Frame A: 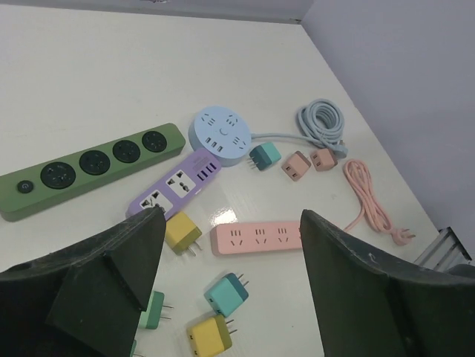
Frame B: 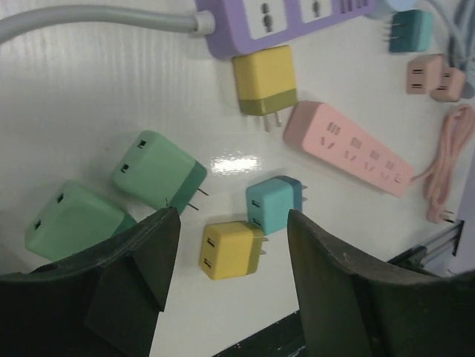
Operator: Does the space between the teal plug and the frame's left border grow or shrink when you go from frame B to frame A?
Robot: grow
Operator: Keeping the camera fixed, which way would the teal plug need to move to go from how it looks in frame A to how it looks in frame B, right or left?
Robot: left
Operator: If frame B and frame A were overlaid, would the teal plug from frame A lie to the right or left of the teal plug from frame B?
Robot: right
